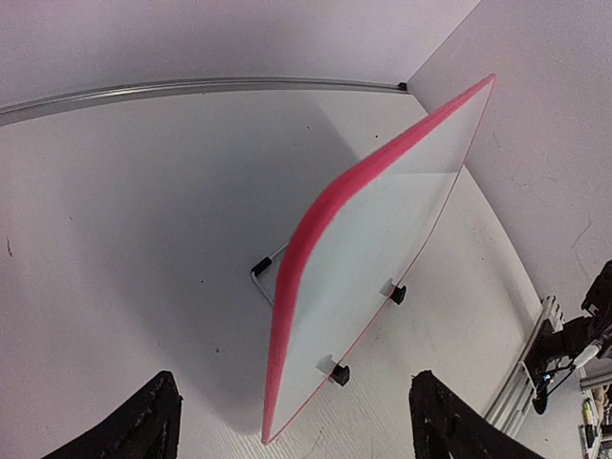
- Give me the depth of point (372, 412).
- 35.9 centimetres
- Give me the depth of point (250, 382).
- 31.9 centimetres
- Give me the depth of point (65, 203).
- 31.1 centimetres
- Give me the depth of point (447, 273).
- 54.5 centimetres
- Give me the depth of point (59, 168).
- 32.4 centimetres
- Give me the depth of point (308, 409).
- 33.0 centimetres
